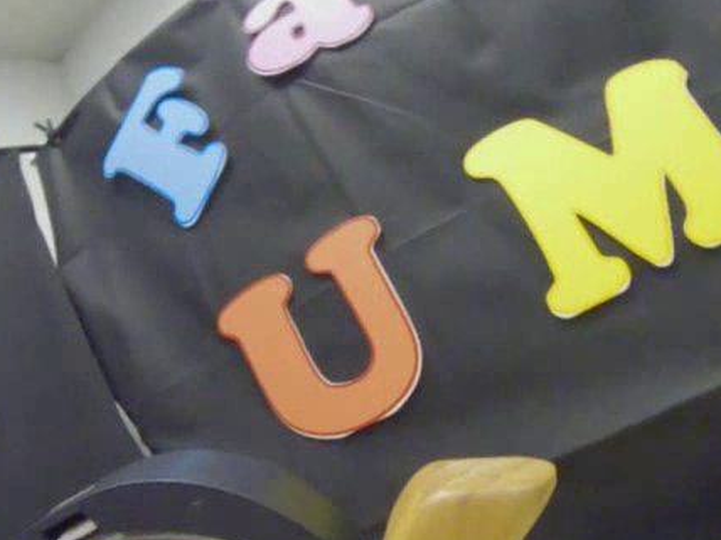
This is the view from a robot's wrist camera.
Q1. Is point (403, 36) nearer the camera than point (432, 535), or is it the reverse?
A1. Point (432, 535)

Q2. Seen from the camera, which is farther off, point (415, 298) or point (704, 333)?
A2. Point (415, 298)

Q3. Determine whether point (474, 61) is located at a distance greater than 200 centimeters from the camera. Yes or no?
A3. No

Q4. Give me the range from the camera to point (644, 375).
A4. 57.9 centimeters

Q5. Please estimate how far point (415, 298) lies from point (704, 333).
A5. 37.6 centimeters

